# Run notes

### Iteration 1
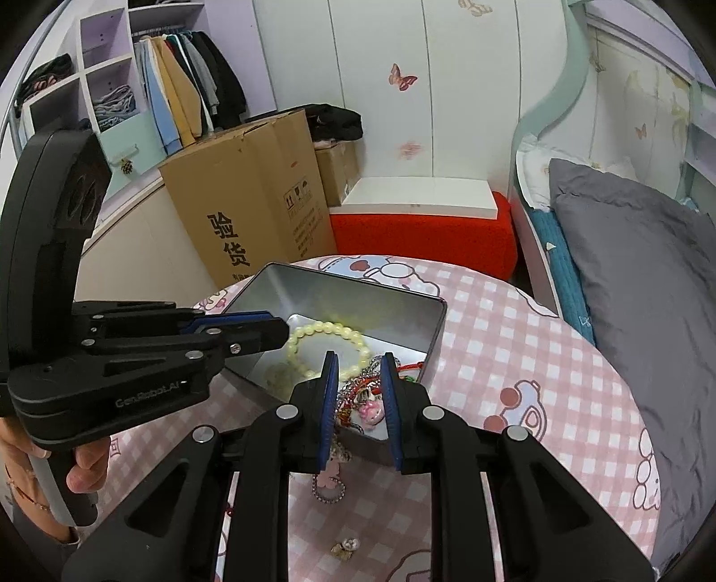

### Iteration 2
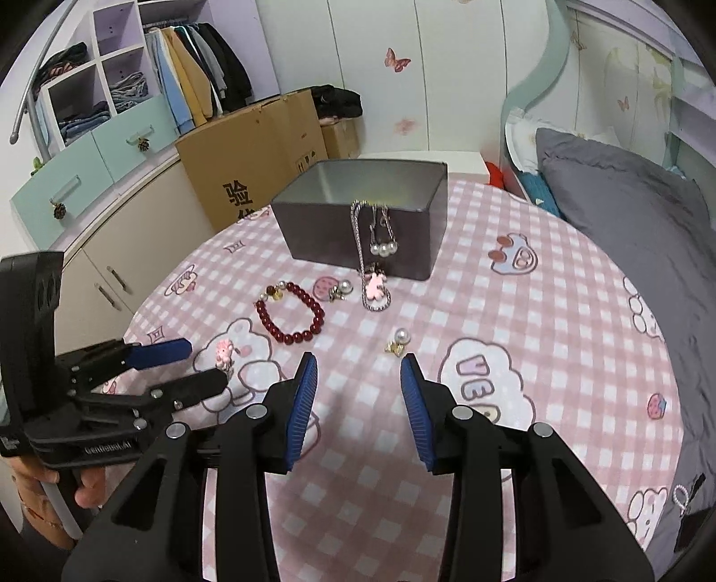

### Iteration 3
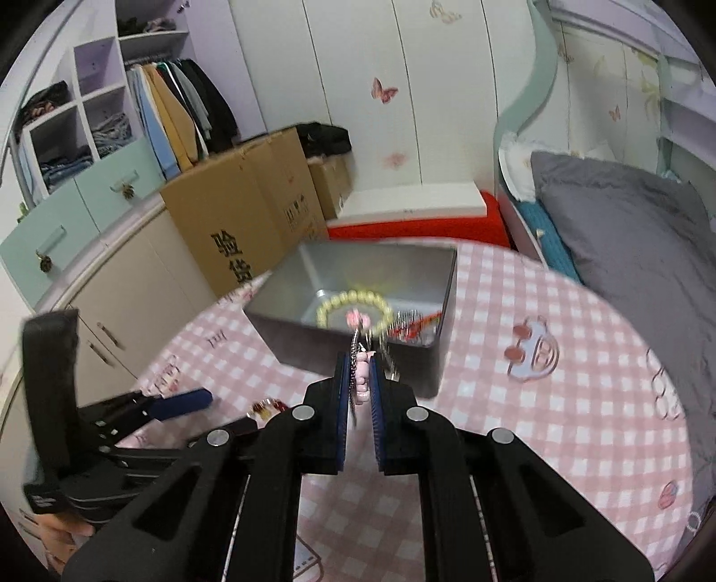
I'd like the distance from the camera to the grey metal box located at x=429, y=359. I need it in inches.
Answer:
5.9 in.
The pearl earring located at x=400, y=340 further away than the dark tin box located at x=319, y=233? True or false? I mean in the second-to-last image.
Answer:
False.
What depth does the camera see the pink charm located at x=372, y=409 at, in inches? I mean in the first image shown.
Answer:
7.1 in.
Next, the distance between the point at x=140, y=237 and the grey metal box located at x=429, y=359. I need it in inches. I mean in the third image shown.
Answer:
38.8 in.
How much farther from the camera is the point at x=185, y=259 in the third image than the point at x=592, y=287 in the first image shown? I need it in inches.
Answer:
16.4 in.
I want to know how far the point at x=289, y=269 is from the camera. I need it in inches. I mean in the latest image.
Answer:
9.6 in.
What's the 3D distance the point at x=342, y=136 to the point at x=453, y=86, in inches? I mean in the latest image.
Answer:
22.2 in.
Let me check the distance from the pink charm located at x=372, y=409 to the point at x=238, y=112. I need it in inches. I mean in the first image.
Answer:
53.9 in.
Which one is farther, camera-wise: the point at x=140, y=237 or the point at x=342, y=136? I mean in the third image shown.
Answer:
The point at x=342, y=136.
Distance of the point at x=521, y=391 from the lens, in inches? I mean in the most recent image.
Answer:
6.5 in.
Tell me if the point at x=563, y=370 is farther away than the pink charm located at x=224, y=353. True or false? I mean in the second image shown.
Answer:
False.
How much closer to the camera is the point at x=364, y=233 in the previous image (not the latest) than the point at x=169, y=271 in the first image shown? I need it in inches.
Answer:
25.1 in.
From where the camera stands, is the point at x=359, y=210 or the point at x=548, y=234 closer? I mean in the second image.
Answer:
The point at x=359, y=210.
